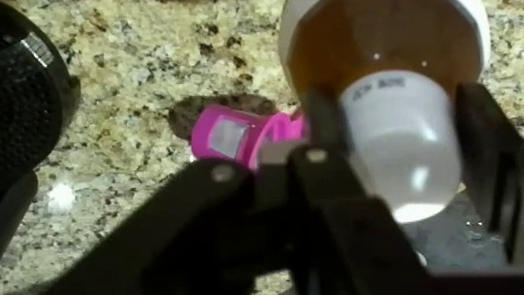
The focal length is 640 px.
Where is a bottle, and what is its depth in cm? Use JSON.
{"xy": [382, 19], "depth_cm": 17.4}
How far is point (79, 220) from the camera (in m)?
0.47
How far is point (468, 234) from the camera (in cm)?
64.6
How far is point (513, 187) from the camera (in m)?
0.13
